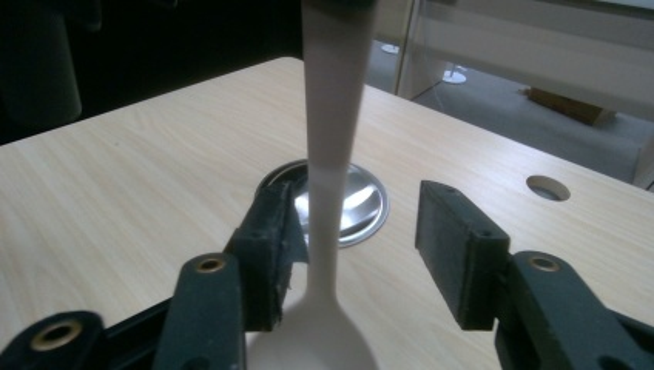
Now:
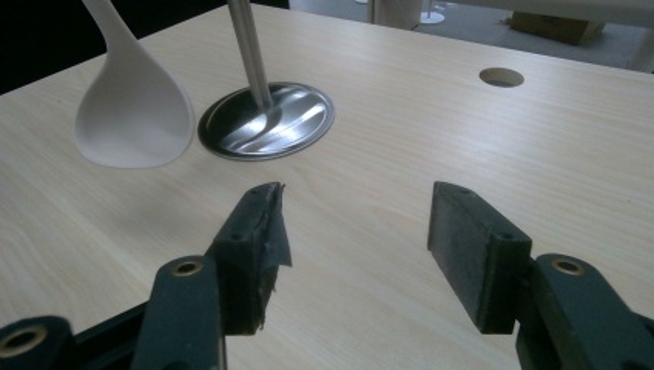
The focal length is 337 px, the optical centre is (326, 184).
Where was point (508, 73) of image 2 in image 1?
[552, 182]
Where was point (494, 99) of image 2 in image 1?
[541, 212]
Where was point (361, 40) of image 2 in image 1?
[410, 123]
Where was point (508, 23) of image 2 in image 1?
[526, 94]
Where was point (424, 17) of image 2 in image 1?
[447, 76]
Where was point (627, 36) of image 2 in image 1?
[639, 124]
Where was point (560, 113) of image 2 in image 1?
[607, 239]
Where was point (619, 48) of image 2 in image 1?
[631, 135]
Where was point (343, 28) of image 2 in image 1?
[392, 105]
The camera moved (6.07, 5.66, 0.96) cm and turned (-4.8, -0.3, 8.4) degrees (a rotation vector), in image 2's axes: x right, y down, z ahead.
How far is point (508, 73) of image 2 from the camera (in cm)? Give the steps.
Same point in image 1: (552, 182)
Lens distortion: small
With the camera's turn undone = (552, 182) rotated by (4.8, 0.3, -8.4) degrees = (552, 120)
Parallax in y = 120 - 73 = 47 px
Pixels from centre = 120 - 184 = -64 px
Depth = (focal length · move down - pixels from centre · move ahead) / parallax = (337 · 5.66 - (-64) · 0.96) / 47 = (1907.42 - (-61.44)) / 47 = 1968.86 / 47 = 41.9 cm
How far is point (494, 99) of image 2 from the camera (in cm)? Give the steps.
Same point in image 1: (541, 212)
Lens distortion: small
With the camera's turn undone = (541, 212) rotated by (4.8, 0.3, -8.4) degrees = (543, 152)
Parallax in y = 152 - 99 = 53 px
Pixels from centre = 152 - 184 = -32 px
Depth = (focal length · move down - pixels from centre · move ahead) / parallax = (337 · 5.66 - (-32) · 0.96) / 53 = (1907.42 - (-30.72)) / 53 = 1938.14 / 53 = 36.6 cm
